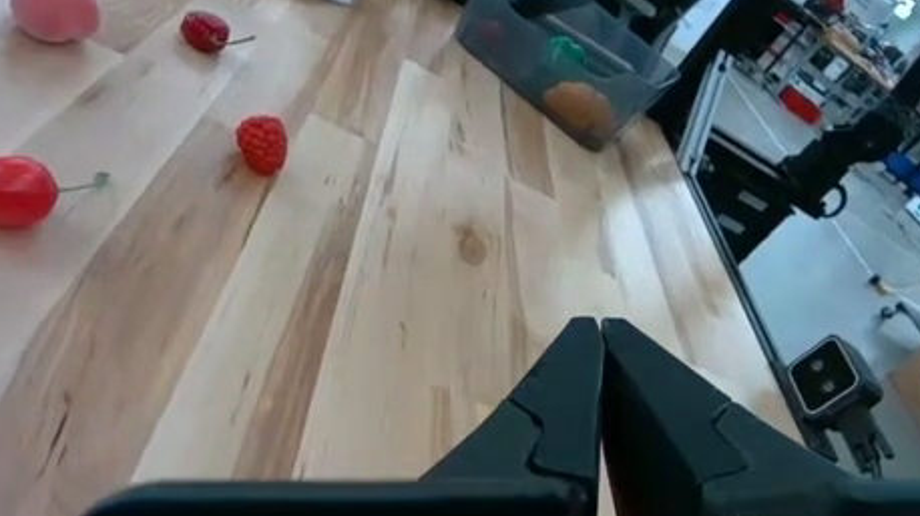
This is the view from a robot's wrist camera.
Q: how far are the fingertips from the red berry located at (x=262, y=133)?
10.2 in.
